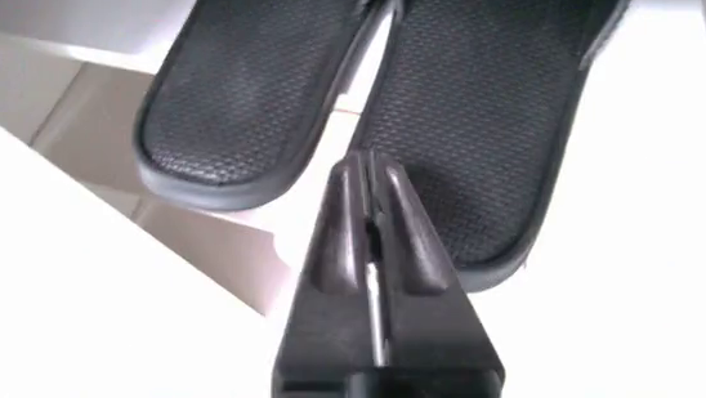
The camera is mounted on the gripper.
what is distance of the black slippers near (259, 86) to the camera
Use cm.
22.0 cm.
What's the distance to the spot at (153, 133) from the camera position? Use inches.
8.2 in.
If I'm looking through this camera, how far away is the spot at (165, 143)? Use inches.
8.1 in.
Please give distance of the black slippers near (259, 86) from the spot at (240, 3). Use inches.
2.5 in.
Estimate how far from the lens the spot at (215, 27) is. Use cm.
23.8 cm.
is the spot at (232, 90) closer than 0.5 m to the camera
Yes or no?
Yes.
